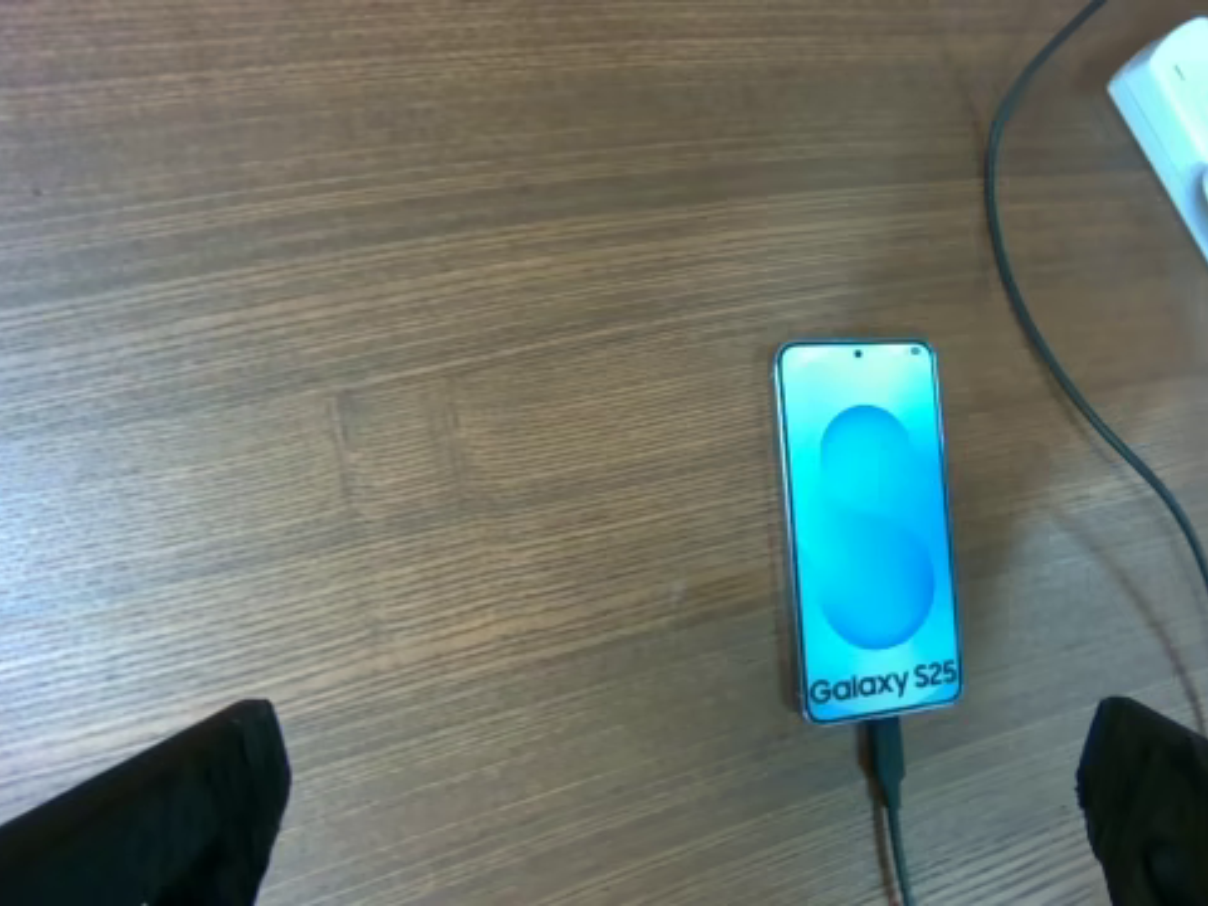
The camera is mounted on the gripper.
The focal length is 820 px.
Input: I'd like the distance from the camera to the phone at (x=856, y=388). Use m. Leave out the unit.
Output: 0.324
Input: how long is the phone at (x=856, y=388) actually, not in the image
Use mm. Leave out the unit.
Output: 146
